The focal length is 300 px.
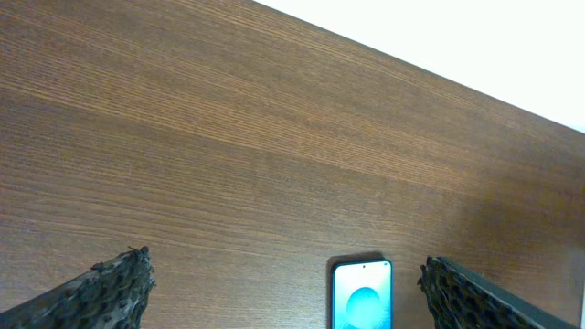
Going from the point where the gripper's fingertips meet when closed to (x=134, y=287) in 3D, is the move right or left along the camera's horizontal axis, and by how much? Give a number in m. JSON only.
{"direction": "left", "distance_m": 0.048}

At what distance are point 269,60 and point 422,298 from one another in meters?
0.337

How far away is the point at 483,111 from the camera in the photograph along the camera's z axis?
416mm

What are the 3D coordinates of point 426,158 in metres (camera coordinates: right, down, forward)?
(0.170, -0.008, 0.377)

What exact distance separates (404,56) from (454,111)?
10.6cm

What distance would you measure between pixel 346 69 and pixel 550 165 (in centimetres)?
38.7

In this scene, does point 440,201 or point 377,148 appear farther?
point 440,201

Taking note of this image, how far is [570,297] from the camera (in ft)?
1.553

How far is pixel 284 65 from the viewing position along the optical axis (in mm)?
313

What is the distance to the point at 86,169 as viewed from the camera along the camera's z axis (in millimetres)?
247

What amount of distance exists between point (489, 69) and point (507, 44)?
39 millimetres

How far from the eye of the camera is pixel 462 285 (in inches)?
2.96

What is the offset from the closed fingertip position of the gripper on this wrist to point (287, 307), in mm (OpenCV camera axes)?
(-5, 113, 210)

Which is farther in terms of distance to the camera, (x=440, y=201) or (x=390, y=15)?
(x=440, y=201)

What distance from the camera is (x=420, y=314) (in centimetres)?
36.6

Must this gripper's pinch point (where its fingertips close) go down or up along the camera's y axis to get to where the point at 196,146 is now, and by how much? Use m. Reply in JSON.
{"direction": "up", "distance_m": 0.051}

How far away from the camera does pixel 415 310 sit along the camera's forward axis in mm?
363

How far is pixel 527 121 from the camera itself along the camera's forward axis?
450mm

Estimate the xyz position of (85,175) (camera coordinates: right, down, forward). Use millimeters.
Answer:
(-175, 9, 247)

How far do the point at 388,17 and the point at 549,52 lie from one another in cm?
23.3

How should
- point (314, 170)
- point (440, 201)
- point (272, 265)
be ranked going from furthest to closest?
1. point (440, 201)
2. point (314, 170)
3. point (272, 265)

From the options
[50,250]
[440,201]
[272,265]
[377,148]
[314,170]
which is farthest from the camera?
[440,201]

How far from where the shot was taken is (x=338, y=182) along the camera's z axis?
0.331 meters

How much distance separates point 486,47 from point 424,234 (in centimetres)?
24.7

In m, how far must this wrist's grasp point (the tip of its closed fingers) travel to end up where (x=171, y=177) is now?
0.208

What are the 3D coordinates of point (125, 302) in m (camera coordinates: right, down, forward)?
(-0.049, 0.040, 0.086)

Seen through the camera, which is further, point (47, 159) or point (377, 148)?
point (377, 148)
